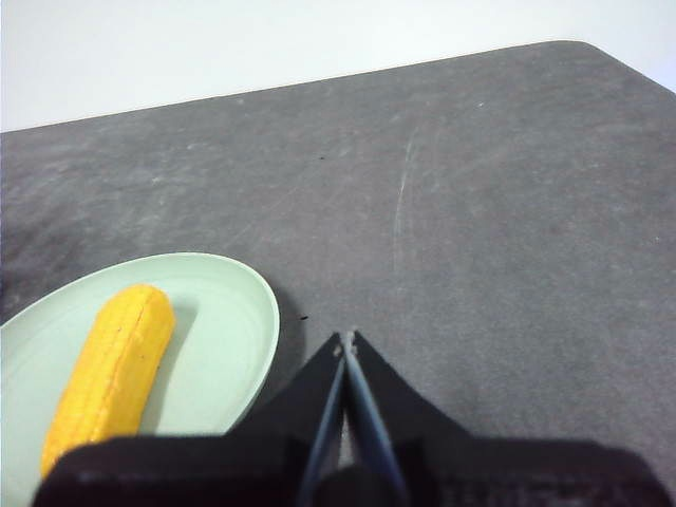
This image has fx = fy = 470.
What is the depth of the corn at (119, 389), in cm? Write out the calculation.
Physical size ≈ 4.1 cm
Endpoints: (72, 372), (147, 400)
Apparent size = √((147 − 72)² + (400 − 372)²) = 80 px
Depth = focal length × physical size ÷ apparent size = 470 × 4.1 ÷ 80 = 24.1 cm
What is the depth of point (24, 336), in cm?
31.6
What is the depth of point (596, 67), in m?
0.604
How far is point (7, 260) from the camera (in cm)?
43.7
